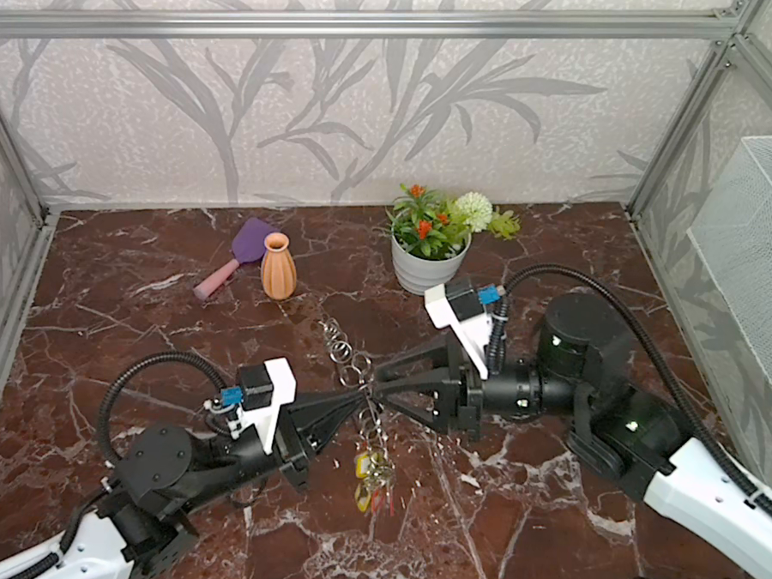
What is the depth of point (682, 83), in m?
1.065
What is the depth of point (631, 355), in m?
0.536
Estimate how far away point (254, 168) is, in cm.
120.5
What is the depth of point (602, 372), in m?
0.526
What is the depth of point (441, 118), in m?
1.126
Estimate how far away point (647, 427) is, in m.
0.535
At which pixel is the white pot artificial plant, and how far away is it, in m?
(430, 235), 0.988 m
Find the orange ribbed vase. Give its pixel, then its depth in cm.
(279, 274), 103.4 cm
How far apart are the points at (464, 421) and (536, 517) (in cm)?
38.9
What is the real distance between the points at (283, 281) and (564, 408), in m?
0.552
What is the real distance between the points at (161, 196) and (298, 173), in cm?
28.0
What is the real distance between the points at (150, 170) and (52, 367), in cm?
41.1
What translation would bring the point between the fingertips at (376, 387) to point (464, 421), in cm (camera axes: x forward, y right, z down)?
-4.8, 7.6, 2.2
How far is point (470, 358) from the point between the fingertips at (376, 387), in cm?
10.1
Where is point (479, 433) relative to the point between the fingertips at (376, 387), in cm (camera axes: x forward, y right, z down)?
-4.9, 8.9, 3.3
